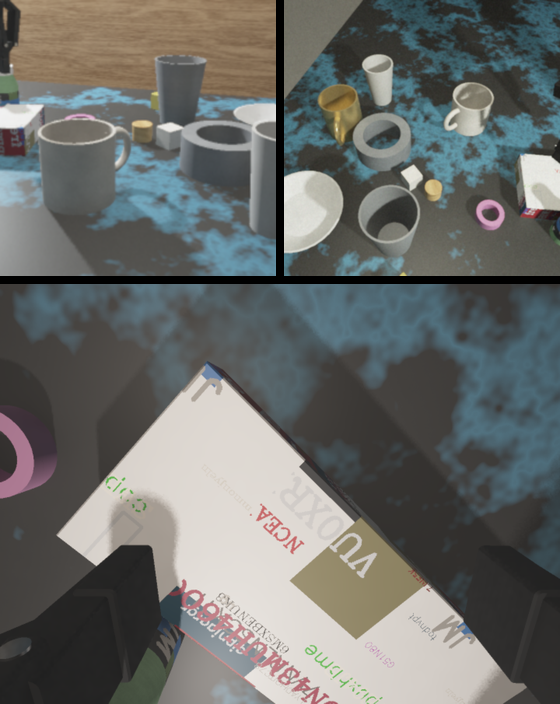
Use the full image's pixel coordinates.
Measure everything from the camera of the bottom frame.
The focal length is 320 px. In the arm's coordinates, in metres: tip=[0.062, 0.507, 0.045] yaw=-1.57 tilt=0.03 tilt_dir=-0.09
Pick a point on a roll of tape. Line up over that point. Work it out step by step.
Roll of tape: at (28, 450)
Going straight down, the gripper lands at: (299, 511)
Gap right in the picture ≈ -0.142 m
Gap up in the picture ≈ 0.025 m
Picture right, in the arm's axes = (cos(yaw), sin(yaw)) = (cos(-1.57), sin(-1.57)) = (0.001, -1.000)
Picture up, in the arm's axes = (-sin(yaw), cos(yaw)) = (1.000, 0.001)
Move = gap right × picture right + gap up × picture up = -0.142 × (0.001, -1.000) + 0.025 × (1.000, 0.001) = (0.025, 0.142) m
Goal = tip + move = (0.062, 0.507) + (0.025, 0.142) = (0.087, 0.649) m
Length of the move = √(0.025² + 0.142²) = 0.144 m
Lined up before the move (within 0.02 m)? 0.144 ≥ 0.02, so no
